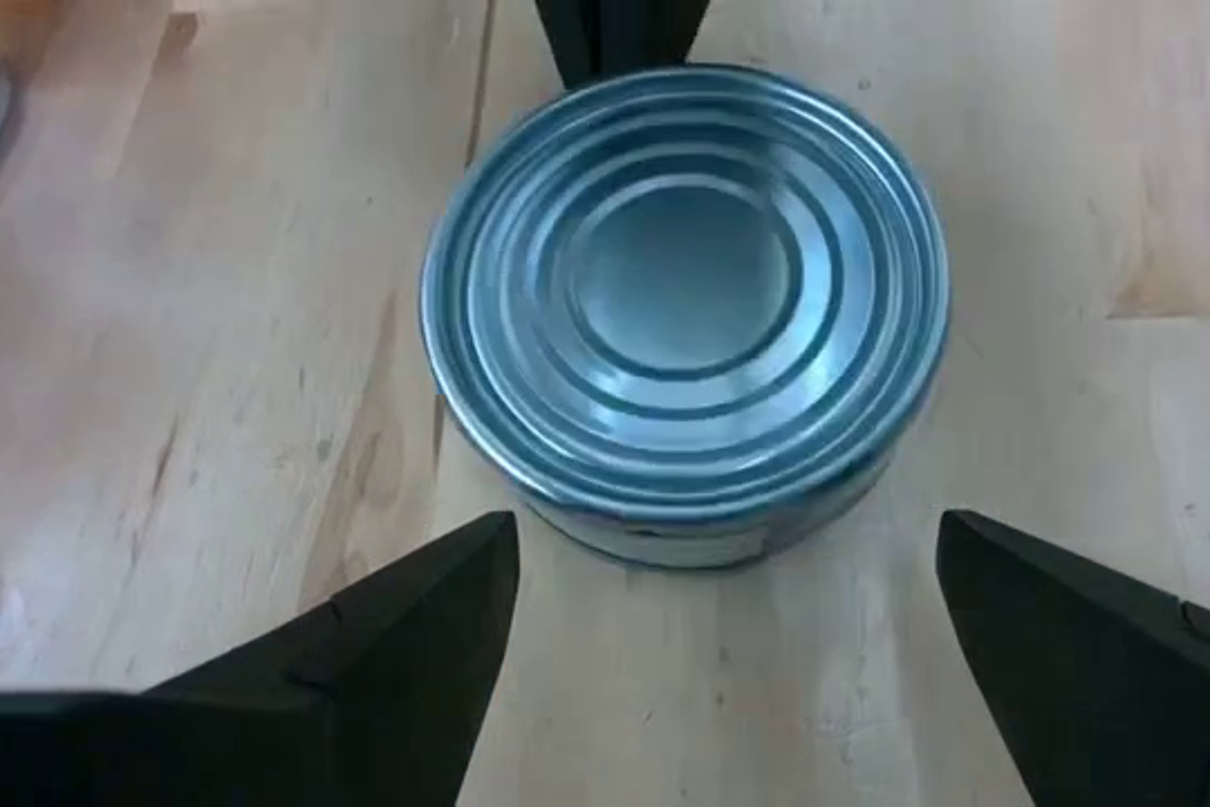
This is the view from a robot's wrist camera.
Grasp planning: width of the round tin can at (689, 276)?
7.5 cm.
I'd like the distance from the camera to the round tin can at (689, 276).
10.6 cm.
